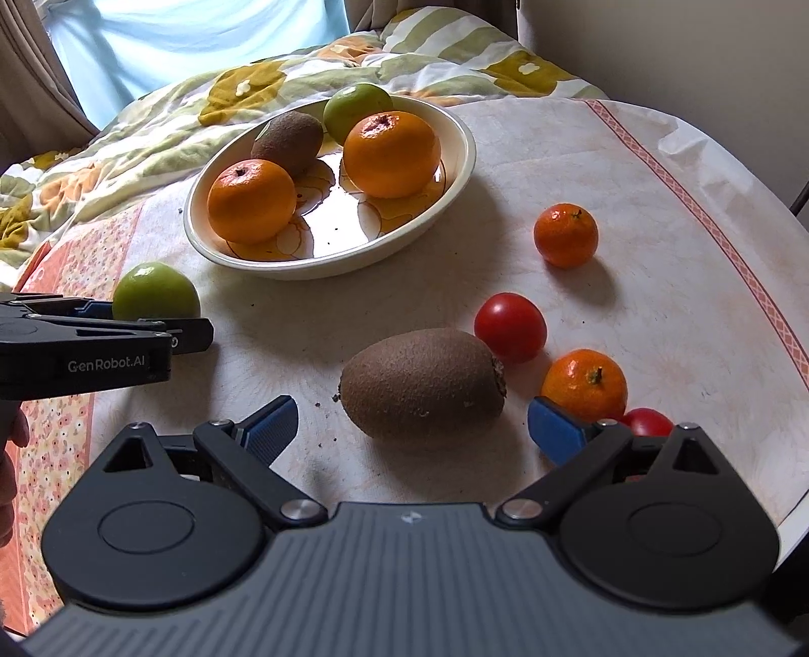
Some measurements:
Input: Compared with the large green fruit seen at (349, 105), does the kiwi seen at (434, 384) need the focus ring turned more toward minimum focus?
Output: yes
Input: In a depth visualization where nearer surfaces are drawn brighter, which would appear brighter, the kiwi or the large green fruit seen at (349, 105)?
Output: the kiwi
Input: After turning the picture upside down, would the large green fruit seen at (349, 105) end up nearer the bottom edge than the kiwi?
Output: yes
